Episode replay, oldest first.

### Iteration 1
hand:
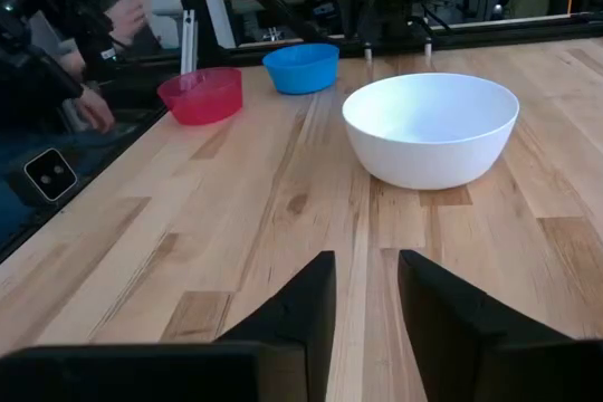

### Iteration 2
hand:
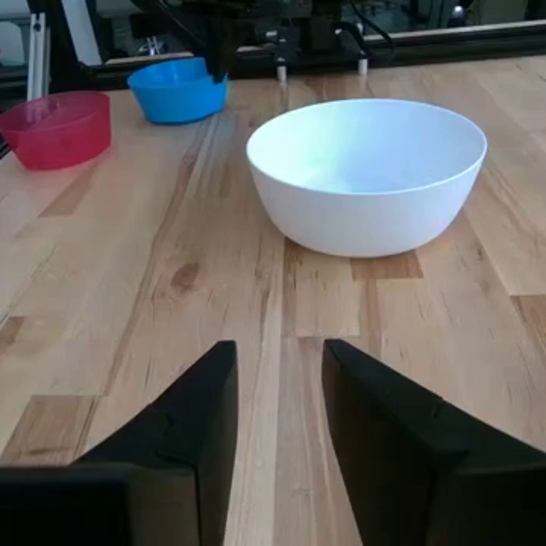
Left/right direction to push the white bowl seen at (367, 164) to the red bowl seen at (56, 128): left.
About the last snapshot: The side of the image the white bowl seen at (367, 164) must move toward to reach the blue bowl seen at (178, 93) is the left.
